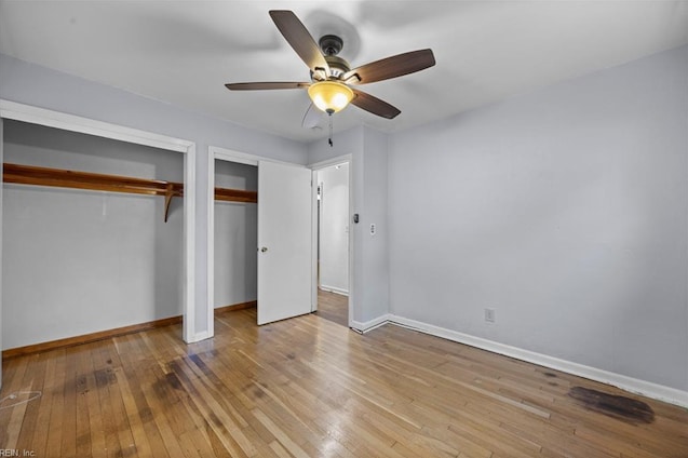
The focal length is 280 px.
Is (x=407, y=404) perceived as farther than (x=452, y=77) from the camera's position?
No

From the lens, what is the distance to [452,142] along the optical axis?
3175 millimetres

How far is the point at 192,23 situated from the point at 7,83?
1.63 meters

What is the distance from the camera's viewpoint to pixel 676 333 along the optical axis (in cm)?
200

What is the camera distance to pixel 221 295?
4.05 metres

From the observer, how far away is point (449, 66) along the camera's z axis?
2.21m

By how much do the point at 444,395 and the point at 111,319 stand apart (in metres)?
3.53

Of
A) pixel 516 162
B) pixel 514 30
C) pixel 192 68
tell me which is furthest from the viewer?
pixel 516 162

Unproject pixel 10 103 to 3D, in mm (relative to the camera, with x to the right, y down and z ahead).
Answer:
(-2496, -942, 2108)

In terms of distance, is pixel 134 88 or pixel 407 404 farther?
pixel 134 88

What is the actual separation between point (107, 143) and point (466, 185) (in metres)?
4.00

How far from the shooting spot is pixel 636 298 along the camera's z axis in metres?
2.14

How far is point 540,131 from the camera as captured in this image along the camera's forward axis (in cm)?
258

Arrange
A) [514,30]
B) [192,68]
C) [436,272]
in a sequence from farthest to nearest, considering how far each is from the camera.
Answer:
[436,272] → [192,68] → [514,30]

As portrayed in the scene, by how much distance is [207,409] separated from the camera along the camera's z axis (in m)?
1.91

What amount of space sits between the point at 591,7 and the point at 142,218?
4378mm

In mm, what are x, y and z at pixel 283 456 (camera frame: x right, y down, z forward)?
(-324, 1221, 1515)

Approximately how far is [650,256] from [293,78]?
10.1 ft

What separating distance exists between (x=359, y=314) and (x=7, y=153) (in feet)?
12.5

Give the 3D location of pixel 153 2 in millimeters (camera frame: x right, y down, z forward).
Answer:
(-1079, -1285, 1601)

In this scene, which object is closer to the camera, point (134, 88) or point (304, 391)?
point (304, 391)

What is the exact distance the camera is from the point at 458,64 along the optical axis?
2.18 meters

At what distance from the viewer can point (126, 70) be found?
2279mm
